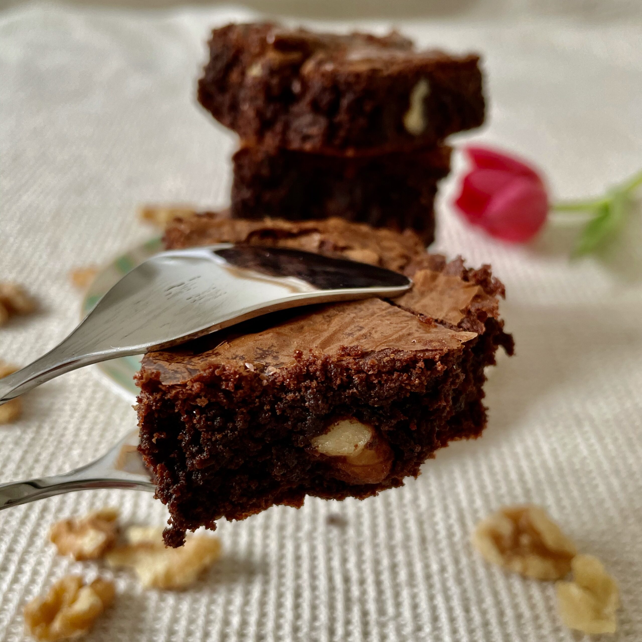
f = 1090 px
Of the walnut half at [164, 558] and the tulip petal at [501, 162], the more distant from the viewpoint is the tulip petal.
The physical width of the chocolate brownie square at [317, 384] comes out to 5.3 centimetres.
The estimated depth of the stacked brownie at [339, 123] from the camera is 24.7 centimetres.
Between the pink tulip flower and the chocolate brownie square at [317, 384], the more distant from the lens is the pink tulip flower.
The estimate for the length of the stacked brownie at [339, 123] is 6.6 centimetres.
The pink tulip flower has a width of 3.1 centimetres.
